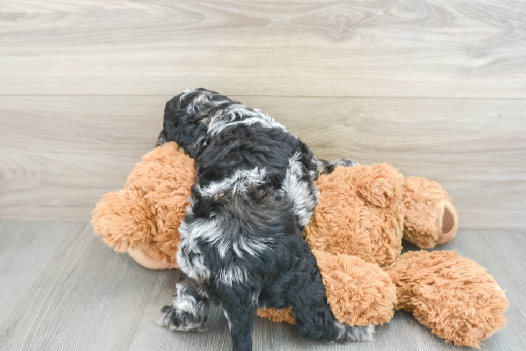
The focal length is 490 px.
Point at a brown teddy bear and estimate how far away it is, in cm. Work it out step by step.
Location: (334, 242)
Opposite edges: (108, 194), (501, 290)
Apparent span = sqrt((501 - 108)^2 + (290 - 194)^2) = 405 px
True span ≈ 46.0 cm
Depth = focal length * true span / apparent span = 490 * 46.0 / 405 = 55.7 cm
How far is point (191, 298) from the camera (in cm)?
52.0
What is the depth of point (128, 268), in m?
0.662
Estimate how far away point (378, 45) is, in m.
0.621
